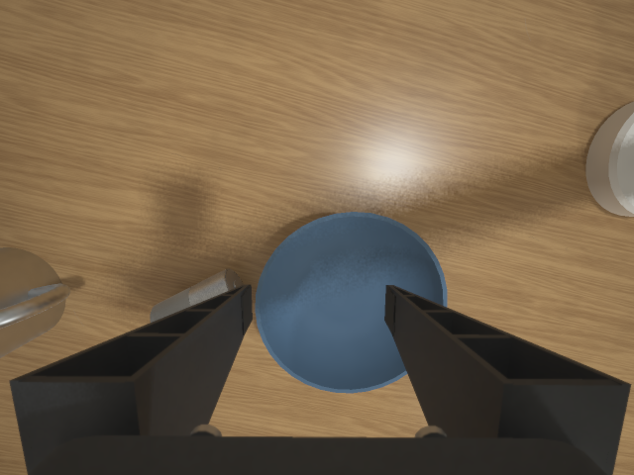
- range to the bowl at x=342, y=299: 230 millimetres.
- sensor-to-surface at x=324, y=156 distance: 213 millimetres.
- line length the surface at x=312, y=410 to the bowl at x=342, y=299: 109 millimetres.
- the surface at x=464, y=177 depth value: 220 millimetres.
- distance camera to the surface at x=347, y=54: 200 millimetres.
- distance camera to the surface at x=42, y=265: 214 millimetres.
- the surface at x=494, y=294 distance to camera: 239 millimetres.
